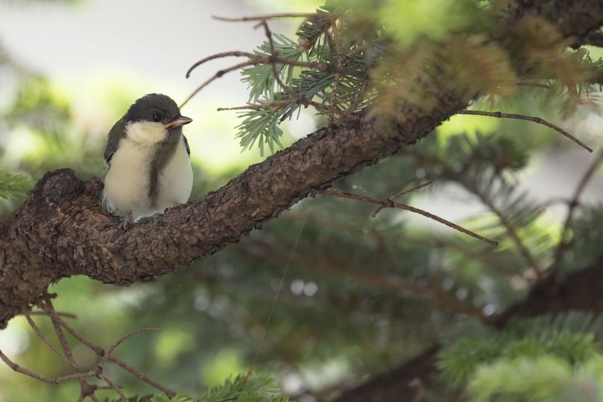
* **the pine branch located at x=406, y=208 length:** 12.4 centimeters.
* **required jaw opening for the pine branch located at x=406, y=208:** 0.3 centimeters.
